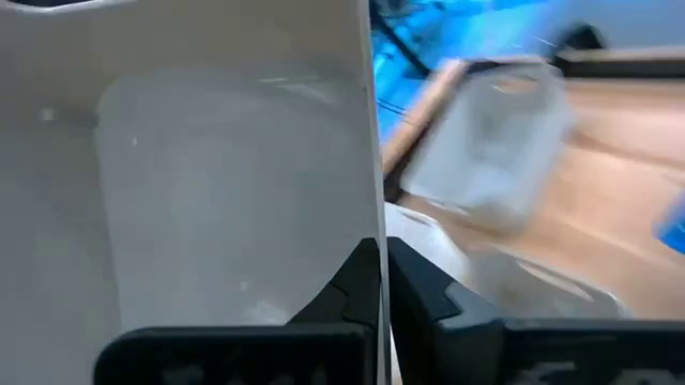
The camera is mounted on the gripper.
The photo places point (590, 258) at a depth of 12.7 inches.
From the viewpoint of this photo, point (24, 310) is 6.7 inches away.
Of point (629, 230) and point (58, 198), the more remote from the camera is point (629, 230).
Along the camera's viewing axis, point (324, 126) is 7.6 inches out.
